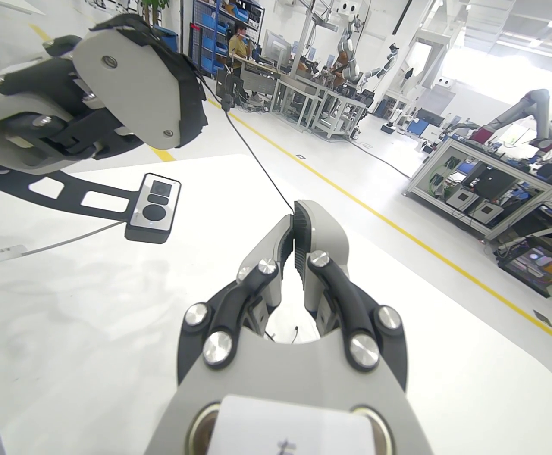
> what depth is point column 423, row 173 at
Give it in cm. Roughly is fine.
281 cm.
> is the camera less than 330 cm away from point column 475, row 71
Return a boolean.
False
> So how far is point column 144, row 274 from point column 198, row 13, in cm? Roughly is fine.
568 cm.
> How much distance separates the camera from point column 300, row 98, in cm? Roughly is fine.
395 cm.
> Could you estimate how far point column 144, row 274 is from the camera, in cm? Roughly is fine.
29 cm.
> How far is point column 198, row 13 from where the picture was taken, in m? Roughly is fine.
3.85 m.
